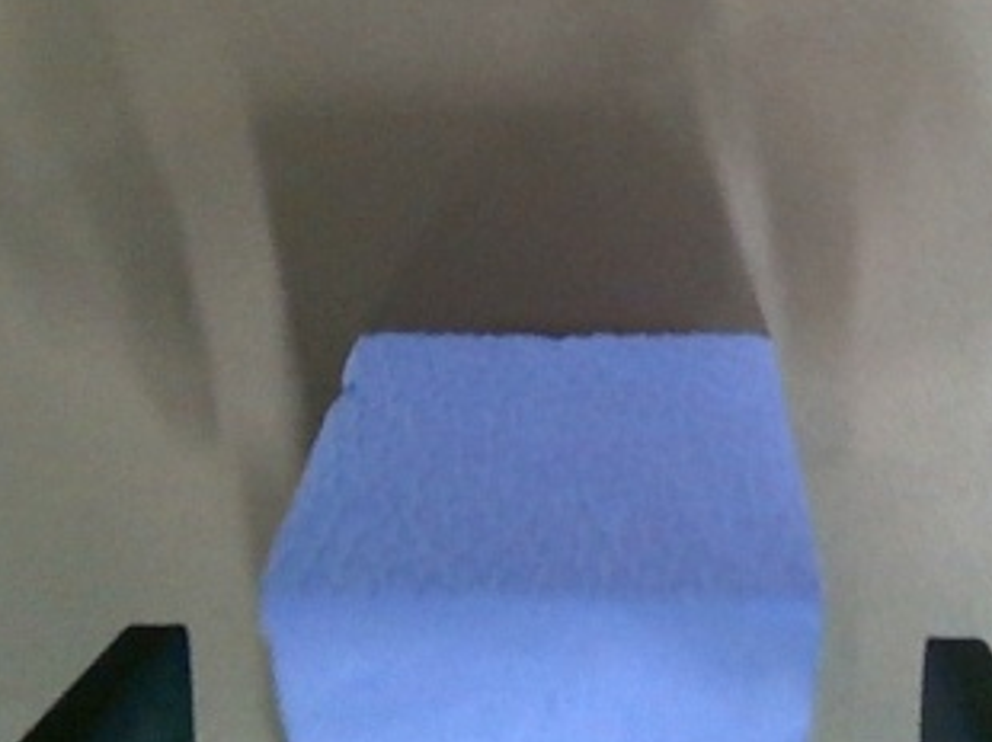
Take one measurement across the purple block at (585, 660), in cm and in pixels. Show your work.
Actual size: about 5.3 cm
Opposite edges: (273, 660), (814, 660)
Size in pixels = 814 - 273 = 541 px
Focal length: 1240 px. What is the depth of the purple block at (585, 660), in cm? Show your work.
Depth = focal length * actual size / size in pixels = 1240 * 5.3 / 541 = 12.1 cm
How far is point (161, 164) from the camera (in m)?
0.177
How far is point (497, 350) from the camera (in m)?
0.169
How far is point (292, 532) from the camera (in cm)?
12.9
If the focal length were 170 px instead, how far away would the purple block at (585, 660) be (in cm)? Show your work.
Depth = focal length * actual size / size in pixels = 170 * 5.3 / 541 = 1.7 cm
